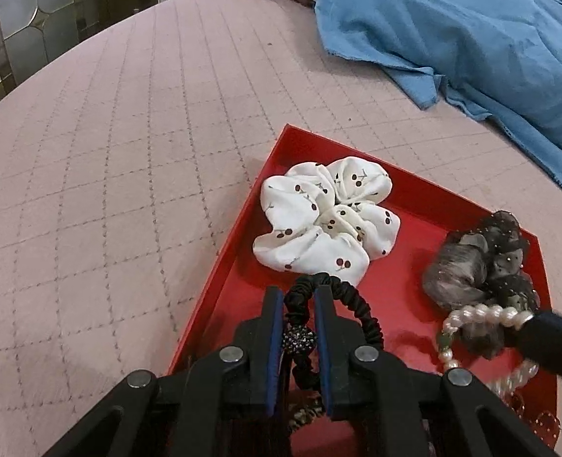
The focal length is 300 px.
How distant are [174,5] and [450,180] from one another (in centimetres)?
50.2

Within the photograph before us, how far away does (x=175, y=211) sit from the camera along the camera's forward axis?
188 mm

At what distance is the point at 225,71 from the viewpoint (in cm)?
29.2

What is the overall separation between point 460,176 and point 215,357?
0.297 metres

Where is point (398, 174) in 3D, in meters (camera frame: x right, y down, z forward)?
(0.082, -0.038, 0.198)

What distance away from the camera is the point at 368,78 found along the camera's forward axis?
1.118 ft

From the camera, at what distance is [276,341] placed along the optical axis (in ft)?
0.297

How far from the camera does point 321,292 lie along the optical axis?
113 mm

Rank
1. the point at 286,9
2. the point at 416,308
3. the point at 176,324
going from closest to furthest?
1. the point at 176,324
2. the point at 416,308
3. the point at 286,9

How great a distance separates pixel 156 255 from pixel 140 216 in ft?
0.102

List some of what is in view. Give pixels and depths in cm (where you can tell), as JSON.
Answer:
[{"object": "white cherry-print scrunchie", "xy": [327, 217], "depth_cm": 16.8}, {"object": "black hair tie", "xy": [354, 310]}, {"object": "red tray", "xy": [224, 261], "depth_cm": 14.0}, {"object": "blue cloth", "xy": [499, 25], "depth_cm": 29.3}, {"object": "pink quilted bed", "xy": [106, 133], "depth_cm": 21.5}]

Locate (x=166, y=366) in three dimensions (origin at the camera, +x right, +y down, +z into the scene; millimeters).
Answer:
(-58, 70, 134)

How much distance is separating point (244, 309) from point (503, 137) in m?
0.456

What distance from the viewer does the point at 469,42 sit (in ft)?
1.009

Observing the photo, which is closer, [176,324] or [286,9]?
[176,324]

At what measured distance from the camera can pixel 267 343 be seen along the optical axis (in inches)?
3.45

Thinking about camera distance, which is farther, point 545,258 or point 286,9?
point 286,9

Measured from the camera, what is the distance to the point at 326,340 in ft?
0.282
